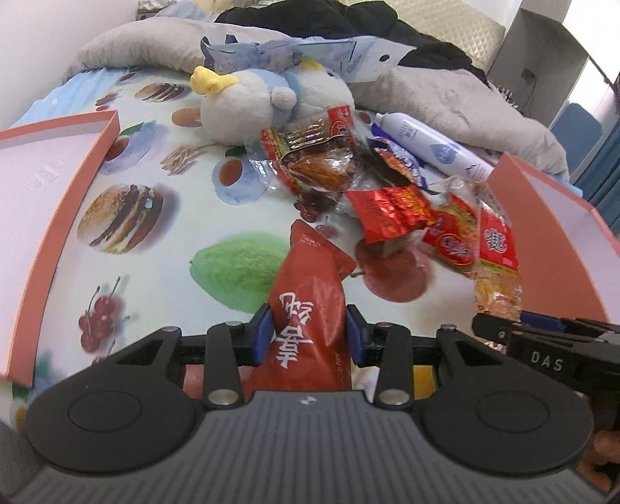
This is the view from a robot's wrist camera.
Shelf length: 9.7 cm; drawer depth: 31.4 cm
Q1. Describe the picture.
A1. A black gripper is over a red packet on a food-print surface, with more snack packets, white plush toys, and pink boxes around it.

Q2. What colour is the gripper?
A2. The gripper is black.

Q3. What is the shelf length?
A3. 9.7 cm

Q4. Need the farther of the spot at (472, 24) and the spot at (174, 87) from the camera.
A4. spot at (472, 24)

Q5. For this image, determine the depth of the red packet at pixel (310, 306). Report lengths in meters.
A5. 0.140

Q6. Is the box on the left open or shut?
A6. The box on the left is open.

